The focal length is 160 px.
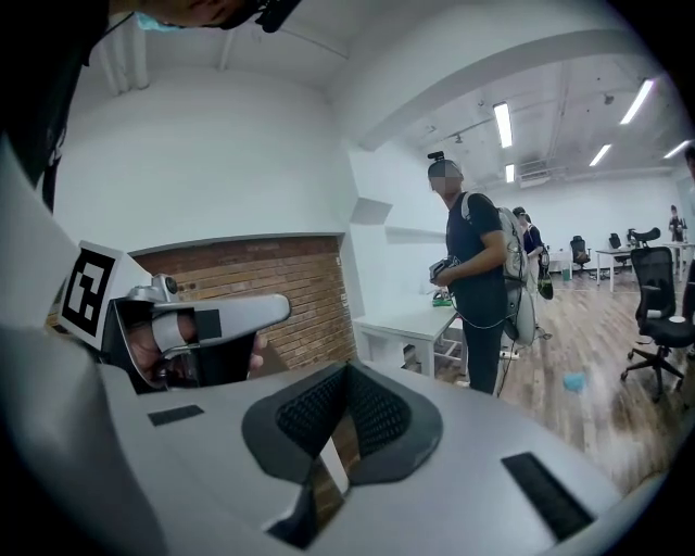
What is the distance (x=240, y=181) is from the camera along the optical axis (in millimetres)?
782

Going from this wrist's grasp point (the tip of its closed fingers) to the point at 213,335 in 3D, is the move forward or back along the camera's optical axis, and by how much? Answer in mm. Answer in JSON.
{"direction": "back", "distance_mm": 18}

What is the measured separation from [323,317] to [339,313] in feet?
0.501

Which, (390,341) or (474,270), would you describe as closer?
(474,270)

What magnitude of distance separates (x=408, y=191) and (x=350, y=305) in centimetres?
162.6

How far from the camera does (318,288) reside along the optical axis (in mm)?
1221

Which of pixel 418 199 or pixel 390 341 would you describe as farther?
pixel 418 199

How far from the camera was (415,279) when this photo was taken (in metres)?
1.985

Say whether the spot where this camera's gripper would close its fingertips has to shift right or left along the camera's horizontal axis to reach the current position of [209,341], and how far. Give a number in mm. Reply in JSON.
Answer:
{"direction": "left", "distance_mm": 85}

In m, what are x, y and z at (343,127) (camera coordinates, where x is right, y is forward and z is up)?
(-0.040, 1.133, 1.339)

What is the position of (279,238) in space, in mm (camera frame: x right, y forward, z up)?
(-468, 1055, 286)

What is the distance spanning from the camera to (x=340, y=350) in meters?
1.304

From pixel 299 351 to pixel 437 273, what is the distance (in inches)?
40.04

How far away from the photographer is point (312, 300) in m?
1.181

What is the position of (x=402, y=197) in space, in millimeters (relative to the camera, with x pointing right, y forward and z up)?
(635, 1760, 979)

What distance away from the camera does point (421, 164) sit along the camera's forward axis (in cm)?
227.8

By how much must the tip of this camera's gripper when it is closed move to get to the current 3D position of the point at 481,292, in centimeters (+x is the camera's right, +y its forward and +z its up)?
(65.1, 56.0, -0.7)

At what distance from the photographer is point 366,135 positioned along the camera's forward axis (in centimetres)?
100.5

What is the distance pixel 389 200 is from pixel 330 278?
0.803m

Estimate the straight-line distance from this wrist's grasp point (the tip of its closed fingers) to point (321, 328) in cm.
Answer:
116.8

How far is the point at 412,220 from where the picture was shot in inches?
71.97

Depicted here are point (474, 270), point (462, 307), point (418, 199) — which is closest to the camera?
point (474, 270)

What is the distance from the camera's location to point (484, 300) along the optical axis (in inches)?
25.91

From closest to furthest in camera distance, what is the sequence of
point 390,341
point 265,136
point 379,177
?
1. point 265,136
2. point 379,177
3. point 390,341

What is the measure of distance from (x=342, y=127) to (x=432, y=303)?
167.1 centimetres

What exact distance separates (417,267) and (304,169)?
5.573ft

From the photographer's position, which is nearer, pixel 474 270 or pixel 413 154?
pixel 474 270
